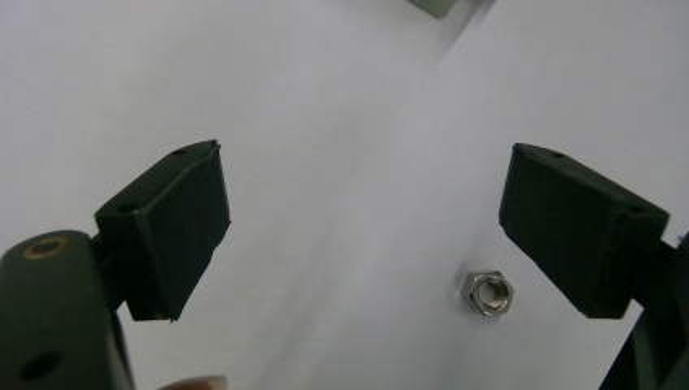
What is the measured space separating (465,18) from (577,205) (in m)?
0.174

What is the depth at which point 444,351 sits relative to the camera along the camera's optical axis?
17.8cm

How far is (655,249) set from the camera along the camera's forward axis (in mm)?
69

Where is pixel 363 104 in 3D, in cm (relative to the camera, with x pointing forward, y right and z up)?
(20.0, 1.0, 5.1)

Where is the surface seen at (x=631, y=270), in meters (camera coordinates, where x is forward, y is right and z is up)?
(0.071, 0.058, -0.015)

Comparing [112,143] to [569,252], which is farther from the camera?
[112,143]

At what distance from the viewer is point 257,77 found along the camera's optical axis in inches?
7.98

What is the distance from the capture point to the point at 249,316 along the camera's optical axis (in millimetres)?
179

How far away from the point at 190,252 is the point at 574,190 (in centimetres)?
8.8

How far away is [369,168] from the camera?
19.4cm

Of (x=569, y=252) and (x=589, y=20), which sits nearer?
(x=569, y=252)

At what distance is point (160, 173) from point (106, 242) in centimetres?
1.9

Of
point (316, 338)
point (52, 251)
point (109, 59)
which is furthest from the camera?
point (109, 59)

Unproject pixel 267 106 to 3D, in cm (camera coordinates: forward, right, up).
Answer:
(19.9, -4.4, 5.0)

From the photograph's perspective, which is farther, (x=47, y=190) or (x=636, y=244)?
(x=47, y=190)

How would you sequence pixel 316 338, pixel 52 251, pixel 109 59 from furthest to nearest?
pixel 109 59, pixel 316 338, pixel 52 251

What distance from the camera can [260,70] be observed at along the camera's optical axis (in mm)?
204

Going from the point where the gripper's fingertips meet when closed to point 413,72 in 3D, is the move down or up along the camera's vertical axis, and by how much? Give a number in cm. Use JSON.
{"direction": "up", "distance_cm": 6.7}

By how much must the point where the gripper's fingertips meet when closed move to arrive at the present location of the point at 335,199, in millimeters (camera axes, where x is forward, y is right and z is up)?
(83, -10, -7)

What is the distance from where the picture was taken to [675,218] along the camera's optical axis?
19.3cm

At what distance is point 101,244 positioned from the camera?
0.069 meters

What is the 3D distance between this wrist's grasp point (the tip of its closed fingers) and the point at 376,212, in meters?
0.084

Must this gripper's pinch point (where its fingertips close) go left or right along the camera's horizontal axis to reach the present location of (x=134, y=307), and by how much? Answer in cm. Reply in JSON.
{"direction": "left", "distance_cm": 4.9}

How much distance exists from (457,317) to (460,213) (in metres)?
0.054

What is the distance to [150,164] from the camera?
19.3 centimetres

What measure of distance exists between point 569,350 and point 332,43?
0.691 feet

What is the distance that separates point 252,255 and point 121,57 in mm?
140
